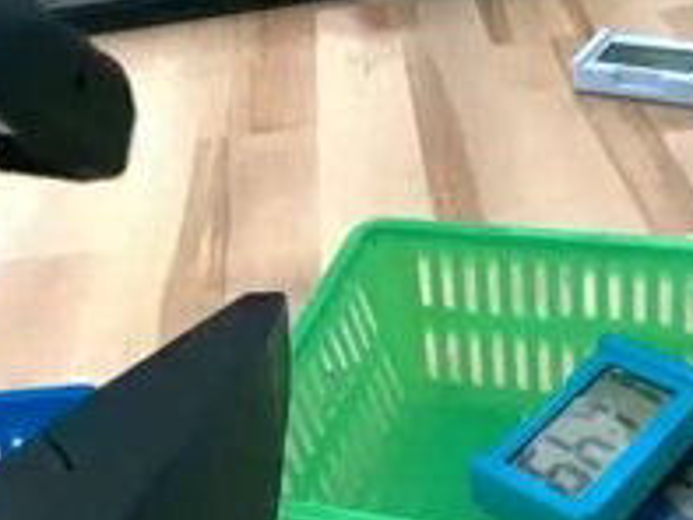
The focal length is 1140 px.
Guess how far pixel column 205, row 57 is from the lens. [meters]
0.595 m.
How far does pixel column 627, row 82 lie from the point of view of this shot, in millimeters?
483 mm.
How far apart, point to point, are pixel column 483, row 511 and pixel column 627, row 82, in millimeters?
238 mm.
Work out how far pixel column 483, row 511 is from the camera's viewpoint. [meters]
0.313 m.
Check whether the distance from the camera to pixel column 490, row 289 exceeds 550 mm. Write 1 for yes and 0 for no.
0
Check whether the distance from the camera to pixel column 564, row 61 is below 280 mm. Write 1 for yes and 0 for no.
0
